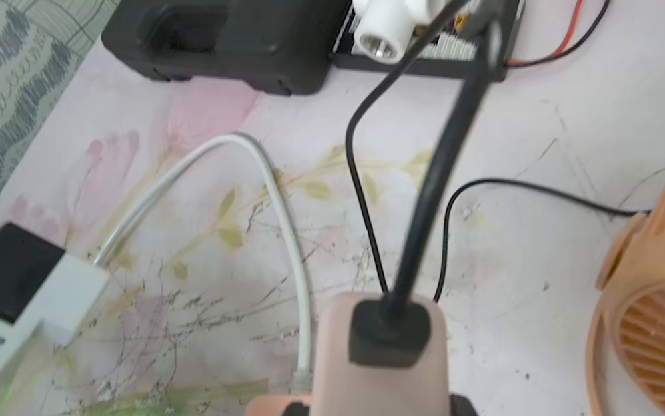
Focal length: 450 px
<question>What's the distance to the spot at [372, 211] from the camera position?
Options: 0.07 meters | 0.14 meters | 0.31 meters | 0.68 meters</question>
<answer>0.31 meters</answer>
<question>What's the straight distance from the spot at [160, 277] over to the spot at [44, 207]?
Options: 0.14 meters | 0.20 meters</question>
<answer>0.20 meters</answer>
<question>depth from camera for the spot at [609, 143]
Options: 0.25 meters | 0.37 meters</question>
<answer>0.25 meters</answer>
